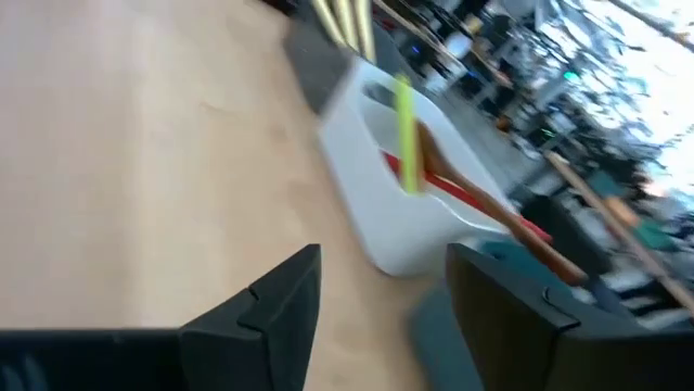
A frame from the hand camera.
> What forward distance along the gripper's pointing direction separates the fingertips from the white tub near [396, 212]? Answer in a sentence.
The remaining forward travel before the fingers are even with the white tub near [396, 212] is 0.146 m.
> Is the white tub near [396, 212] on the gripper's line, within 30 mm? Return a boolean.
false
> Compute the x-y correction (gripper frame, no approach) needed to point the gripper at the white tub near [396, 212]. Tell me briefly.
Move 0.024 m to the right and 0.046 m down.
